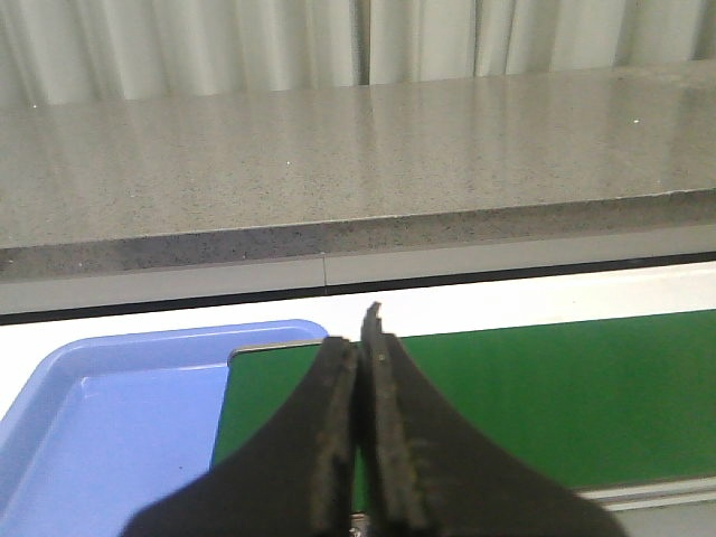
Can you tell how much farther the camera is from the spot at 379,267 than from the blue tray at 102,425? 6.1 inches
How far from the blue tray at 102,425 is the belt at 536,393? 13.8 inches
Could you estimate how far the belt at 536,393 is from the camera? 14.9 inches
Can you measure the spot at 379,267 to the spot at 156,177? 13.0 inches
Depth estimate for the spot at 156,177, please. 28.6 inches
Which is further into the scene, the spot at 173,300 or the spot at 78,94? the spot at 78,94
Which has the larger distance to the camera, the spot at 603,344 or the spot at 429,192? the spot at 429,192
The spot at 601,137 is how far from the camera? 29.8 inches
